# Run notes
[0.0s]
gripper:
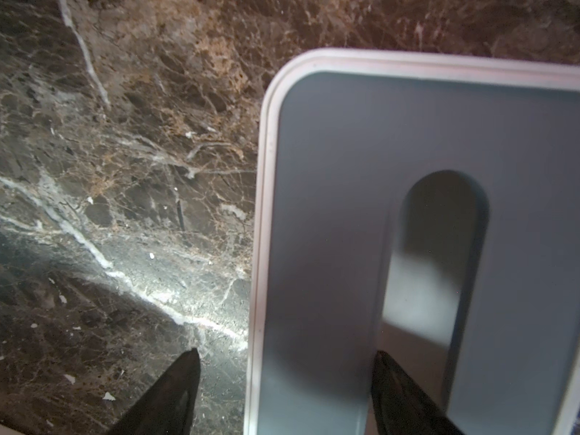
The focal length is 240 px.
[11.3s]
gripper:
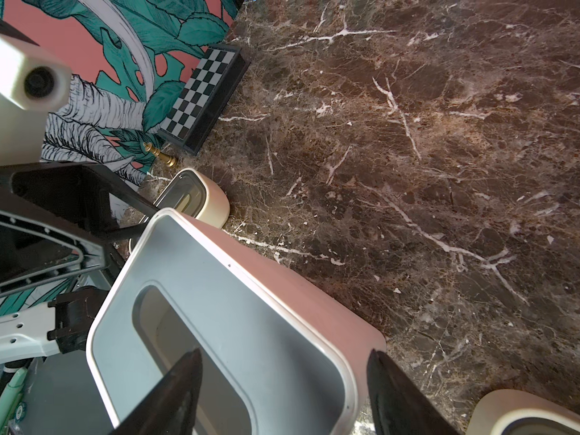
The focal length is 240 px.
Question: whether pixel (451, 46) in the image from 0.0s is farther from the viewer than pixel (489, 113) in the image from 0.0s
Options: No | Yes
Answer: Yes

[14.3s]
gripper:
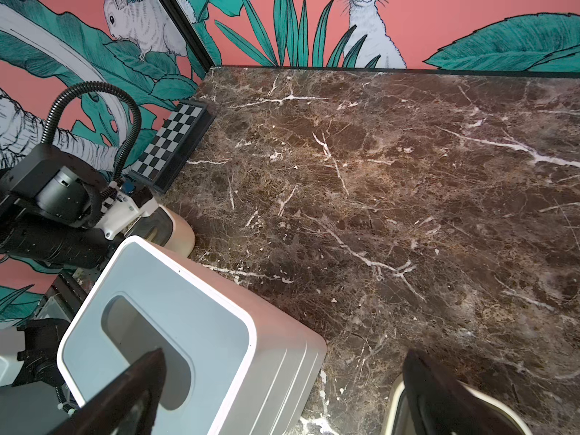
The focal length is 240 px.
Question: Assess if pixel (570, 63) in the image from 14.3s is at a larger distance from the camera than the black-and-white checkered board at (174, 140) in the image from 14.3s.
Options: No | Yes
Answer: No

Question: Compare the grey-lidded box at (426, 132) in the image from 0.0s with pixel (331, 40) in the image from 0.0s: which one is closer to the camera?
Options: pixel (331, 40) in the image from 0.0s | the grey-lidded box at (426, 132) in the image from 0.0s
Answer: the grey-lidded box at (426, 132) in the image from 0.0s

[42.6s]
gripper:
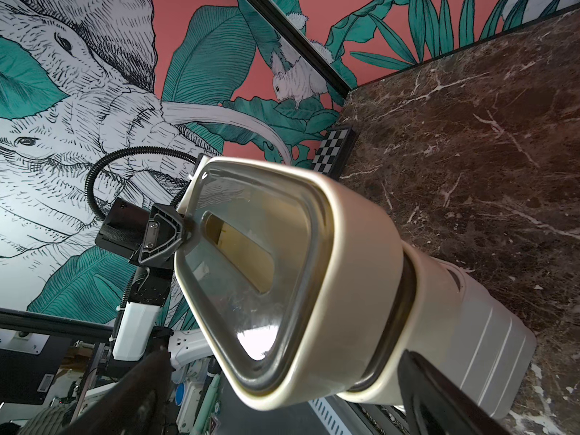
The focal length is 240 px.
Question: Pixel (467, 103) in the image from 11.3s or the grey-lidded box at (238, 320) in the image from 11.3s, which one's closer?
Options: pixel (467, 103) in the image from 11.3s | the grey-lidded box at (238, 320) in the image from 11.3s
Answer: the grey-lidded box at (238, 320) in the image from 11.3s

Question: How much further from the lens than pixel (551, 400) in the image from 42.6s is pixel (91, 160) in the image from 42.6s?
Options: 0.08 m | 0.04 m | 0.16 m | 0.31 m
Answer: 0.31 m

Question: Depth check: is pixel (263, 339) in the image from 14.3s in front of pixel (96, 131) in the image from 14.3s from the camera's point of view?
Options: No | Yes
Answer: Yes

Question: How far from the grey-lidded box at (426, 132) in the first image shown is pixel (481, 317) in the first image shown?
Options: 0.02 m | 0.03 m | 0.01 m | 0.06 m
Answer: 0.06 m

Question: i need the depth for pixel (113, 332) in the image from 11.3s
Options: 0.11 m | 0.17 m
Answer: 0.17 m

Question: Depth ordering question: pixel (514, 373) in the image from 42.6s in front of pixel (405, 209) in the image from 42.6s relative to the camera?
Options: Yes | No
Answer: Yes

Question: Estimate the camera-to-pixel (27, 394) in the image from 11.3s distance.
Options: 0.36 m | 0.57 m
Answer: 0.57 m

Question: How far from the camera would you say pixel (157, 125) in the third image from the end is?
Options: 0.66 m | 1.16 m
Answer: 0.66 m

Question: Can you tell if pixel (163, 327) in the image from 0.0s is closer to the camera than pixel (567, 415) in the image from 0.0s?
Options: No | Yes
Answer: No

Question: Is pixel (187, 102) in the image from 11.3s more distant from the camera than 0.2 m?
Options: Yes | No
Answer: Yes

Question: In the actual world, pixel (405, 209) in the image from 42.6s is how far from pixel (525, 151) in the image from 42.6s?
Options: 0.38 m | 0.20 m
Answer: 0.20 m

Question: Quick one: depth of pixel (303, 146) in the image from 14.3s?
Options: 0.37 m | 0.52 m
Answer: 0.52 m

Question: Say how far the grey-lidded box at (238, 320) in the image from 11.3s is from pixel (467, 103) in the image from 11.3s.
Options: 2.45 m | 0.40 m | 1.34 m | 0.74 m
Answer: 0.40 m

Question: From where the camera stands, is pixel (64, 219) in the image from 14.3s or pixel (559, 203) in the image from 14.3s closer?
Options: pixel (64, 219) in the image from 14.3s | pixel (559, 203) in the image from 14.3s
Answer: pixel (64, 219) in the image from 14.3s

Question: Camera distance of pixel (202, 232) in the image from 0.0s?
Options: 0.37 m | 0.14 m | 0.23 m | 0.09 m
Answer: 0.14 m

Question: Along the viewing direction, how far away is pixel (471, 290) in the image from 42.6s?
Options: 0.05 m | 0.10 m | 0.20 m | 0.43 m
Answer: 0.20 m

